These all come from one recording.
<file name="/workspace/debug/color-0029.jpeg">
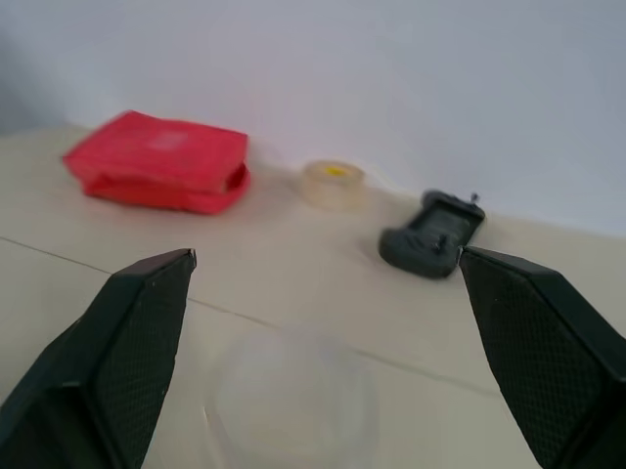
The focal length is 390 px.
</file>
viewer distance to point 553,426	2.6 inches
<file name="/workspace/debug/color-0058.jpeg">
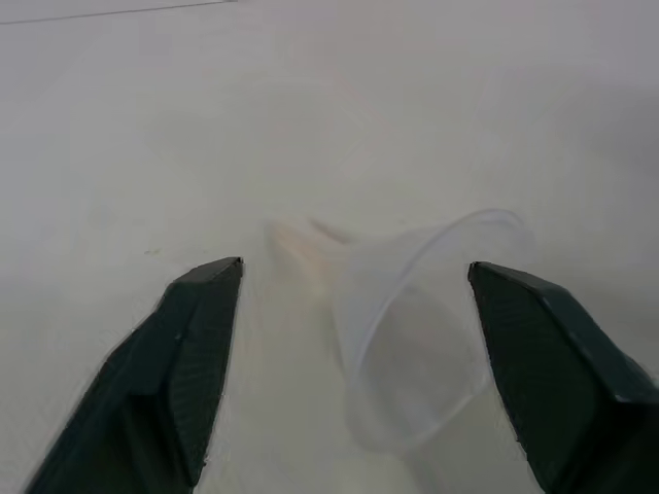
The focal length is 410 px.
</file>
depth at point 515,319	3.2 inches
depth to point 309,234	6.7 inches
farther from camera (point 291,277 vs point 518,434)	Point 291,277
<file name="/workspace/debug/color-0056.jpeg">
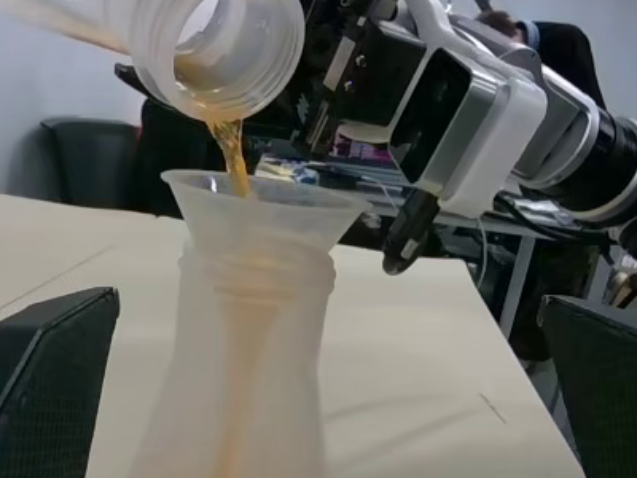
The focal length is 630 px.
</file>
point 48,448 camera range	2.7 inches
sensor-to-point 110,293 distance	3.9 inches
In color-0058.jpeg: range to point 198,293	2.9 inches
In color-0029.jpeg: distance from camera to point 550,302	2.6 inches
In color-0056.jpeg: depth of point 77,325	3.2 inches
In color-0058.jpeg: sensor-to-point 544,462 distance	2.7 inches
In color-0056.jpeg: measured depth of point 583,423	3.6 inches
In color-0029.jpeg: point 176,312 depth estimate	3.4 inches
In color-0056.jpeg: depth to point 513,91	8.1 inches
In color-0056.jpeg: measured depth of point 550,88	11.3 inches
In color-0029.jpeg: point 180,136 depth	27.0 inches
